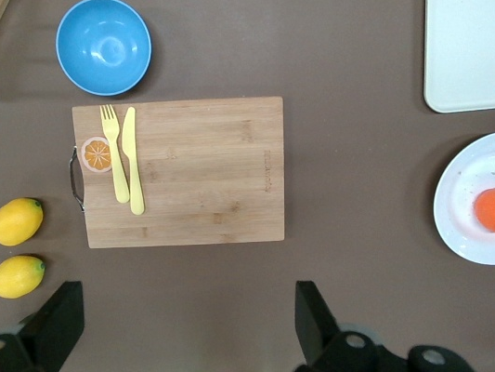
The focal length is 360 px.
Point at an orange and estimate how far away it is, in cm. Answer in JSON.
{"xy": [491, 202], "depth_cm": 56.9}
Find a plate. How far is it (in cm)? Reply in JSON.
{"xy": [476, 171], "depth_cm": 59.0}
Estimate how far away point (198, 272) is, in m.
0.624
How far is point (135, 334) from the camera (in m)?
0.645
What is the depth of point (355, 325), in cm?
62.4
